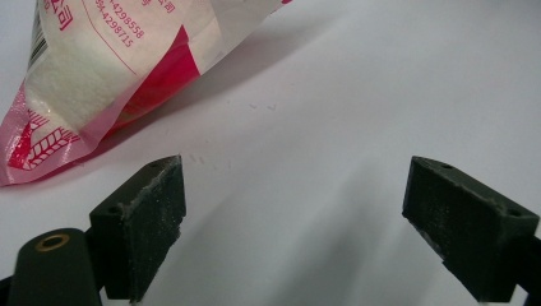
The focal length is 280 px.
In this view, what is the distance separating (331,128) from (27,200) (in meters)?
0.142

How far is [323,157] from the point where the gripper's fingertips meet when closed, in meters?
0.031

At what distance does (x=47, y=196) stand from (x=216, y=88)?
9.4cm

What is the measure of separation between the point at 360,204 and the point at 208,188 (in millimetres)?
70

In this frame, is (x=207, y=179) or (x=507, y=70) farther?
(x=507, y=70)

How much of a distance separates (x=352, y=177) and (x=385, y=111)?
0.052m

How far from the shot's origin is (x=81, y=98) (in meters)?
0.108

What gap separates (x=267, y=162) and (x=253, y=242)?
39 mm

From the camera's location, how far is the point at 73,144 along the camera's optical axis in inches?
4.58

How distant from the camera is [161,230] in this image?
0.077 meters

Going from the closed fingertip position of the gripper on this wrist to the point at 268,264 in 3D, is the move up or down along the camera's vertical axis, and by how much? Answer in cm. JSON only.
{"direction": "down", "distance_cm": 3.8}

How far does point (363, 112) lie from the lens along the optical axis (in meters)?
0.157

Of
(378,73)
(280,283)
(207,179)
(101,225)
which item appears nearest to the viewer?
(101,225)

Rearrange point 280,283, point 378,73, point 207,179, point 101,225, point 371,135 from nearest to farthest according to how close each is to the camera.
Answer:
point 101,225 → point 280,283 → point 207,179 → point 371,135 → point 378,73

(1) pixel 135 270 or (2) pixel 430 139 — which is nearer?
(1) pixel 135 270

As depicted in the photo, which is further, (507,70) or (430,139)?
(507,70)

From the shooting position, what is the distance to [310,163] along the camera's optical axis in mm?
136

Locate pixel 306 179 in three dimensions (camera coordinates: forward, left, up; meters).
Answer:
(0.131, -0.018, -0.013)

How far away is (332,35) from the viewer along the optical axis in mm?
195

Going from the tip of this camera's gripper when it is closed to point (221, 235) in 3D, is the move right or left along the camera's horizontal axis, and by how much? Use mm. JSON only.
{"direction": "left", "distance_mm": 30}

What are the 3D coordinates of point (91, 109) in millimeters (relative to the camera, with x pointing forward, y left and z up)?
(109, 71, 17)

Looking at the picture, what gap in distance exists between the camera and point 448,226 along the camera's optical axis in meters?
0.074

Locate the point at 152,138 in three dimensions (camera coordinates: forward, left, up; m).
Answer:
(0.136, 0.058, 0.007)

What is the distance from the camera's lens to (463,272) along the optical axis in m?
0.070

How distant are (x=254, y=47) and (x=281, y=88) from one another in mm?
39

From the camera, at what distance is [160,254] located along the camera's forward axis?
0.076 meters

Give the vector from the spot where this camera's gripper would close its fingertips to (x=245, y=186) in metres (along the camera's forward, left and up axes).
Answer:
(0.014, 0.021, -0.009)
